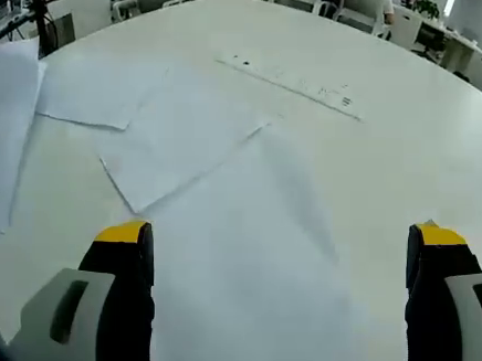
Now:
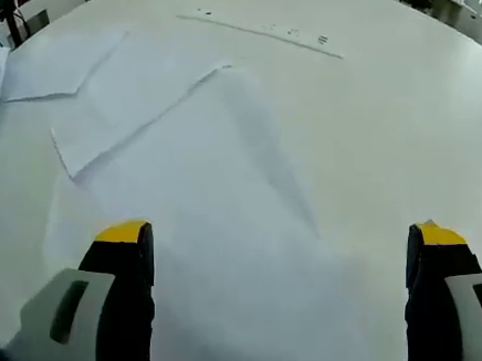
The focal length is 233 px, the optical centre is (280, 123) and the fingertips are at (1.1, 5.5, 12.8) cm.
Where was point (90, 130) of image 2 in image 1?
[143, 170]
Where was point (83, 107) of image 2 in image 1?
[133, 144]
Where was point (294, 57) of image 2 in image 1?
[323, 119]
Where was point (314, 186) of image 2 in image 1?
[337, 235]
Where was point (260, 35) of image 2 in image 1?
[293, 93]
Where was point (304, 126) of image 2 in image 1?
[331, 185]
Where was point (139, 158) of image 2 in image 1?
[195, 204]
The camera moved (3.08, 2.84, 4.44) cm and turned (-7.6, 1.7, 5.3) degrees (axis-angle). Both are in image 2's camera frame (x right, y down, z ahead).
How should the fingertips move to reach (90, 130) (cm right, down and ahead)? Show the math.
In image 1: (143, 170)
Lens distortion: too large to triangulate
Estimated depth: about 16.6 cm
Right of the camera: about -18.0 cm
Down from the camera: about 0.7 cm
Offset = (right, down, depth) - fingertips = (-18.0, 0.7, 16.6) - (1.1, 5.5, 12.8) = (-19.1, -4.8, 3.8) cm
Between the fingers? no
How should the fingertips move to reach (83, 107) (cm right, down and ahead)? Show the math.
In image 1: (133, 144)
Lens distortion: too large to triangulate
Estimated depth: about 18.3 cm
Right of the camera: about -21.1 cm
Down from the camera: about -1.7 cm
Offset = (right, down, depth) - fingertips = (-21.1, -1.7, 18.3) - (1.1, 5.5, 12.8) = (-22.2, -7.2, 5.5) cm
Between the fingers? no
